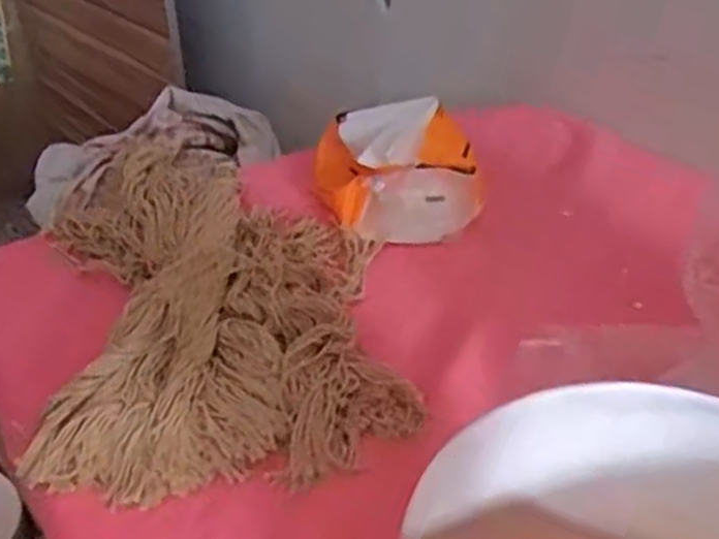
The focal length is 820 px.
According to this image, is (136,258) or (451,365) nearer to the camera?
(451,365)

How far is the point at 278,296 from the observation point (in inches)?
20.57

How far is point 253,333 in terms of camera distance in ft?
1.62

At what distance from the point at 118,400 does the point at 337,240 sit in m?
0.24

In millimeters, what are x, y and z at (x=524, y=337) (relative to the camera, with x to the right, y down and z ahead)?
(110, 45, 545)

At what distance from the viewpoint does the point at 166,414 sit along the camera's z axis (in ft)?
1.52

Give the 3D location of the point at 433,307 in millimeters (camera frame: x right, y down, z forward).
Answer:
(52, 27, 578)

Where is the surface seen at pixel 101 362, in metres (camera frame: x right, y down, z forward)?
(-0.154, 0.056, 0.484)

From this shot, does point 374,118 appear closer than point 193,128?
Yes

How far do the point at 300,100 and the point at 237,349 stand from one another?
136.5 cm

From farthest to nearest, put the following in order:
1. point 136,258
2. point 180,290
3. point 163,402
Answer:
point 136,258 → point 180,290 → point 163,402

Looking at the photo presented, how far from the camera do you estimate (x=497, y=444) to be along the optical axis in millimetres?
298

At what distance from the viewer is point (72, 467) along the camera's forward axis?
0.45 m

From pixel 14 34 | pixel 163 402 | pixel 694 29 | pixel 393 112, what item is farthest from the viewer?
pixel 14 34

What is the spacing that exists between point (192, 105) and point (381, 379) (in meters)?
0.88

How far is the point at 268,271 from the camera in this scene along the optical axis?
0.55 m

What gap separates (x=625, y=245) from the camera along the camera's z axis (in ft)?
2.41

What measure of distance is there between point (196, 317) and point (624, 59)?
74.5 centimetres

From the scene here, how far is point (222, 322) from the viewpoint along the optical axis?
0.50m

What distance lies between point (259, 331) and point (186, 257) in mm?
92

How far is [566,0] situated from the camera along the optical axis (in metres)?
1.04

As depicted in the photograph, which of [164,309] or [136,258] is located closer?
[164,309]

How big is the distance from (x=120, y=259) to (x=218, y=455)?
0.22 metres
